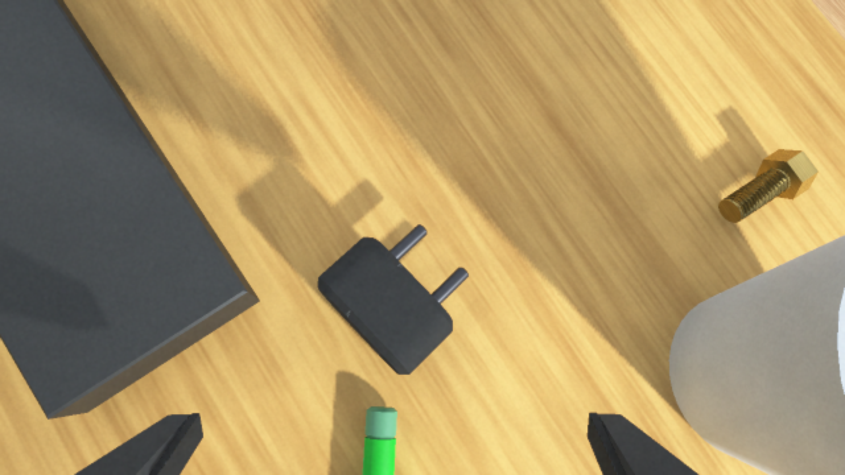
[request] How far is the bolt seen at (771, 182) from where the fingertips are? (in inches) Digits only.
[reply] 6.4
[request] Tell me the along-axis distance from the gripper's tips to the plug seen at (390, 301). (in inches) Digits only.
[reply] 1.5
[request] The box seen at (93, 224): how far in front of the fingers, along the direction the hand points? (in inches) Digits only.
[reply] 1.5
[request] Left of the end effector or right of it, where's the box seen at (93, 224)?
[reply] left
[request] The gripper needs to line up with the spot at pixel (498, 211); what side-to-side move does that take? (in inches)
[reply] right 1.3
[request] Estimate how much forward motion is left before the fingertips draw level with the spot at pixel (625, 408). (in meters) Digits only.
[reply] 0.052
